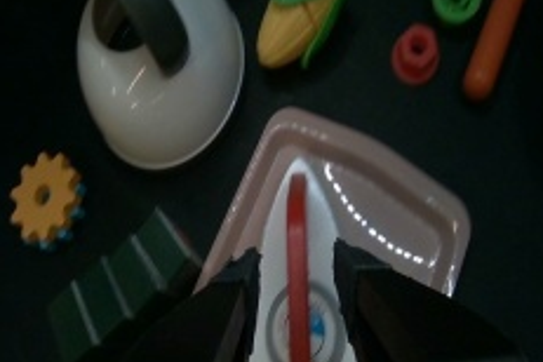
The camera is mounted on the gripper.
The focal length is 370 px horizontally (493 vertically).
1. Measuring sideways from the orange-handled screwdriver at x=501, y=12, which edge of the frame, left or right, could a ruler reach only in the longest distance?
A. left
B. right
A.
2. If a card slides sideways across the lens and the orange-handled screwdriver at x=501, y=12 is still visible after the red nut at x=414, y=52 is hidden, which side did the card come from, left or right?
A. right
B. left
B.
3. To reach the red nut at x=414, y=52 from the image centre, should the gripper move towards or away from the image's left edge?
A. away from
B. towards
A.
4. If you had to point to where the pink tray at x=412, y=200 isn't, would you point right or left of centre?
A. left
B. right
A.
